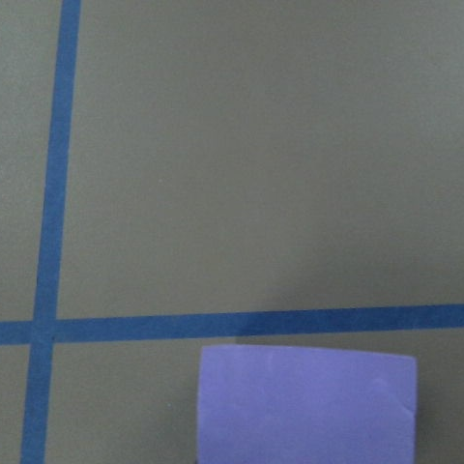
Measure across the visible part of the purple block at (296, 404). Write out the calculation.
Actual span ≈ 7.0 cm
Opposite edges: (198, 404), (416, 404)
Span in pixels = 416 − 198 = 218 px
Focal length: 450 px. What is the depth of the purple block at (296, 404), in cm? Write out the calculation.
Distance from the camera = focal length × actual span ÷ span in pixels = 450 × 7.0 ÷ 218 = 14.4 cm
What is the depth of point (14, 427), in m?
0.19
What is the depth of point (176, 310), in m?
0.20
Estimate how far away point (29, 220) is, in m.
0.21
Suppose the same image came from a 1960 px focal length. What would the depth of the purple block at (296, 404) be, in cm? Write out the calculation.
Distance from the camera = focal length × actual span ÷ span in pixels = 1960 × 7.0 ÷ 218 = 62.9 cm
